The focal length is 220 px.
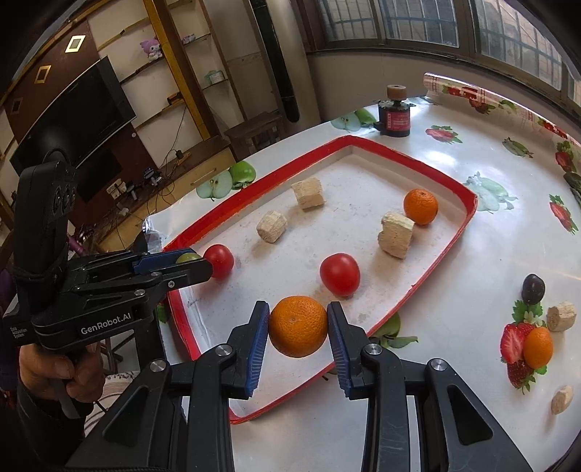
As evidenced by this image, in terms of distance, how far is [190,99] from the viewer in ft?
4.664

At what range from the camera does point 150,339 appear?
0.554ft

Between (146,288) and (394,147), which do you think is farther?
(394,147)

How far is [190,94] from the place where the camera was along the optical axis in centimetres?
138.6

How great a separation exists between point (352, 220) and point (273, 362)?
15.7cm

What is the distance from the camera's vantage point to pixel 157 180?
1.491 meters

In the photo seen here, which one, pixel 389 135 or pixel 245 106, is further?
pixel 245 106

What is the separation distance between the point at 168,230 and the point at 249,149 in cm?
132.6

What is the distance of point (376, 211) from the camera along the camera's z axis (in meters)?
0.226

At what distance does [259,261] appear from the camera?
221mm

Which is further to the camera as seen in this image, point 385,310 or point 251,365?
point 385,310

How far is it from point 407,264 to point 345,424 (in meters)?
0.142

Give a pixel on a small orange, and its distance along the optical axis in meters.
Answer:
[420, 206], 0.185 meters

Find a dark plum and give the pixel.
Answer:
[533,289]

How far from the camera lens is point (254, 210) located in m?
0.274

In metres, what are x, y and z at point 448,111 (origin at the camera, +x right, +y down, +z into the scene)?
(0.372, -0.338, 0.372)

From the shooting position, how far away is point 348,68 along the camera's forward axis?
1293 millimetres

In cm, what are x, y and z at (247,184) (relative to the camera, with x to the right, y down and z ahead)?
(-7.2, -9.5, 31.1)

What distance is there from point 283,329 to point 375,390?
6.1cm
